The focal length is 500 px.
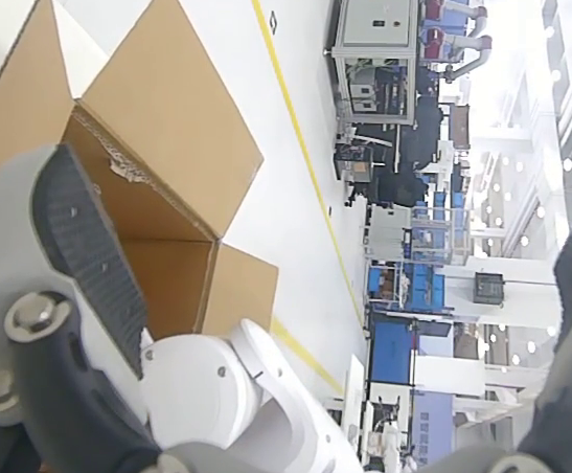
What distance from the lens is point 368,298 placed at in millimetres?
7440

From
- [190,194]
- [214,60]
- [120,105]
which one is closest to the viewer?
[120,105]

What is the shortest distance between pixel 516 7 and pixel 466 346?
486.8cm

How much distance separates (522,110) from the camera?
6.503 m

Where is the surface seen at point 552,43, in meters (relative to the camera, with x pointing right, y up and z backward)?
(3.736, 2.677, -6.332)

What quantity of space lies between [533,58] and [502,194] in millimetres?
1943

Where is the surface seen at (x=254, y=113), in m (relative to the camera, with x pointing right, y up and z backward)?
(-0.192, 0.737, -2.997)

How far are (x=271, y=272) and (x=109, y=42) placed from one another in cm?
126.3

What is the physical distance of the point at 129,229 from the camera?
2.000 feet

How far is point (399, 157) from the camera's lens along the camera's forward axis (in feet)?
19.091

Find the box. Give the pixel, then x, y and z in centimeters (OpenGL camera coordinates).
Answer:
[153,109], at (-11.0, 10.5, -42.0)

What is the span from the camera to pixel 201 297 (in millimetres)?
600

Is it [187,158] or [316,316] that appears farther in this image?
[316,316]

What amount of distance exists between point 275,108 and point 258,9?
684 mm

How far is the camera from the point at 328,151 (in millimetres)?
5092

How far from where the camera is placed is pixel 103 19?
1.582 m

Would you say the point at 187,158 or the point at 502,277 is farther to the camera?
the point at 502,277

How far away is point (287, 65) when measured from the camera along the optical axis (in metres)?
3.509
